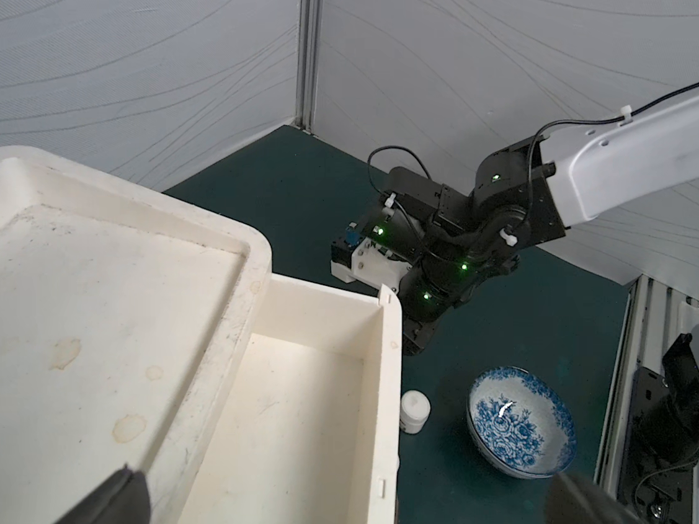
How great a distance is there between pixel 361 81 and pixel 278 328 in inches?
24.55

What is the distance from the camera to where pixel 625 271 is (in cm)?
72.3

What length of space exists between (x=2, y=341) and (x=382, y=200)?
0.280m

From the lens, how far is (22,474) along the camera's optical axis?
18.1 cm

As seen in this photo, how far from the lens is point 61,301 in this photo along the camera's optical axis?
24.4 cm

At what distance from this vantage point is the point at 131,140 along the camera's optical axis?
2.031 ft

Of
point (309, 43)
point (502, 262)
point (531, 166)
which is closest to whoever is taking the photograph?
point (531, 166)

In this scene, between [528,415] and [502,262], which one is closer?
[502,262]

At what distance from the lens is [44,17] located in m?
0.459

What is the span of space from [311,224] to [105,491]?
1.997 feet

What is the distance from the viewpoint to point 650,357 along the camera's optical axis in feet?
1.929

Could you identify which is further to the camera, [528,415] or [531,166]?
[528,415]

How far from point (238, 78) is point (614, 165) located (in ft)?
2.062

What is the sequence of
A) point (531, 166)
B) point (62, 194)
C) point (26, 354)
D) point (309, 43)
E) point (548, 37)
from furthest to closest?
point (309, 43) → point (548, 37) → point (531, 166) → point (62, 194) → point (26, 354)

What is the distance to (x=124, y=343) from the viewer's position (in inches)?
9.13

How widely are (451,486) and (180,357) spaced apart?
335 mm

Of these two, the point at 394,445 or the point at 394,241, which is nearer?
the point at 394,445

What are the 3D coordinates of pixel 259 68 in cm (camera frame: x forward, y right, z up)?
(76.6, -16.5, 33.3)

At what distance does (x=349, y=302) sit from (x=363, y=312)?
1.3 centimetres

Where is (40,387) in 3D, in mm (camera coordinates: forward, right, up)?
(209, -155, -59)

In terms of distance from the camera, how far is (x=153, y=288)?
26.1cm

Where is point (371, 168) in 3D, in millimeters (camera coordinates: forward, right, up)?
(825, 44, 173)

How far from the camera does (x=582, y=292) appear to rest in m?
0.666
